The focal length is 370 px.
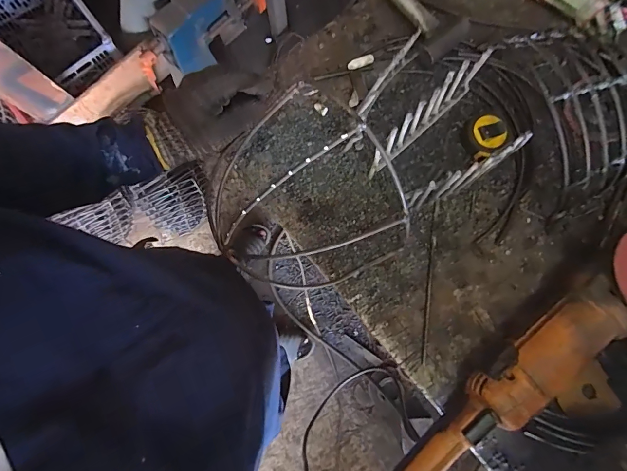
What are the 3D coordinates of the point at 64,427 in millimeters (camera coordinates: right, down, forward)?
(-130, 100, 198)

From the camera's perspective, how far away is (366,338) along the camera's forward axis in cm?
128.5

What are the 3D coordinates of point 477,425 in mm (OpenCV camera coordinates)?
(160, 185, 373)

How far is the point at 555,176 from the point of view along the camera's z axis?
470 millimetres

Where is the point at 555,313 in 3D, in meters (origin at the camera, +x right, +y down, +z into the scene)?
(0.249, 0.080, 0.387)

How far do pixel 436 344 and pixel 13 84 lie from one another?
4.110 ft

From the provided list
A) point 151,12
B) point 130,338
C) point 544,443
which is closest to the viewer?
point 130,338

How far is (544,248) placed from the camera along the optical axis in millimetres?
461

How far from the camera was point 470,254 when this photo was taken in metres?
0.460

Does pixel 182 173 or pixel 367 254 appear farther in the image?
pixel 182 173

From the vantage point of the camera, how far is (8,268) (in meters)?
0.215

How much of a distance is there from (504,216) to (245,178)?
0.329m

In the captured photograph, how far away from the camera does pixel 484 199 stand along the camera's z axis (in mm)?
469

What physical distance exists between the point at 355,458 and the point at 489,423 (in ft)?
3.318

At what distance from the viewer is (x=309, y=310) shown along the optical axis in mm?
1276

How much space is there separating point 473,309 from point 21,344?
0.429 m

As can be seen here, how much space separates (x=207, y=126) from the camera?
1.386 ft

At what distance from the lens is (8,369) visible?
18.9 cm

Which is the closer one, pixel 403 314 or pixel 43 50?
pixel 403 314

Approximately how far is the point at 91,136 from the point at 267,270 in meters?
0.970

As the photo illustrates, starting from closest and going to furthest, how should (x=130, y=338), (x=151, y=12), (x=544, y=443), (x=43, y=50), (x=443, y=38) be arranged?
(x=130, y=338) → (x=544, y=443) → (x=443, y=38) → (x=151, y=12) → (x=43, y=50)

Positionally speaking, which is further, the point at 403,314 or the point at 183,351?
the point at 403,314

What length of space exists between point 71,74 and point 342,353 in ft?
4.228
